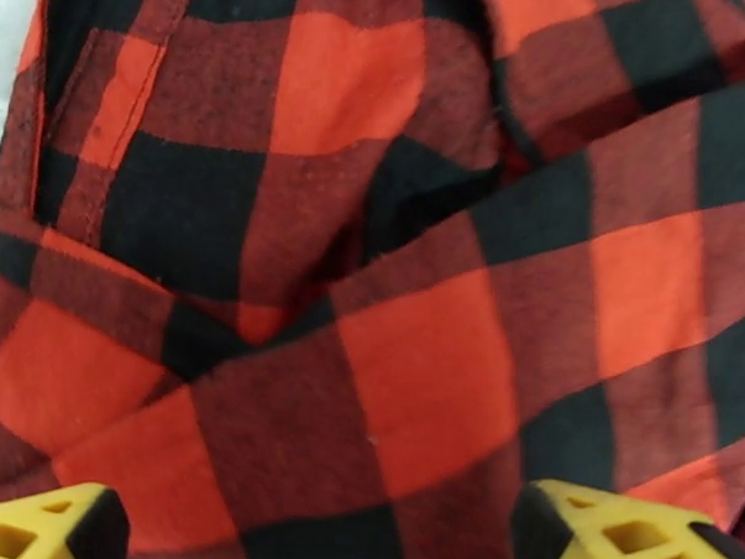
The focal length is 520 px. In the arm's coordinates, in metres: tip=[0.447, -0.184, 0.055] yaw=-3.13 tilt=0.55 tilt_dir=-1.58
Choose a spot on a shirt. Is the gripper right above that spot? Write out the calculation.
Shirt: at (395, 280)
Going straight down, the gripper lands at: (328, 468)
Error right in the image ~ 0.017 m
Error up in the image ~ 0.046 m
Image right, in the arm's axes = (cos(yaw), sin(yaw)) = (cos(-3.13), sin(-3.13)) = (-1.000, -0.012)
Image up, in the arm's axes = (-sin(yaw), cos(yaw)) = (0.012, -1.000)
Move = error right * image right + error up * image up = 0.017 * (-1.000, -0.012) + 0.046 * (0.012, -1.000) = (-0.016, -0.046) m
Target = tip + move = (0.447, -0.184) + (-0.016, -0.046) = (0.431, -0.230) m
Distance to move = sqrt((-0.016)**2 + (-0.046)**2) = 0.049 m
Lined up (within 0.02 m)? 0.049 >= 0.02, so no
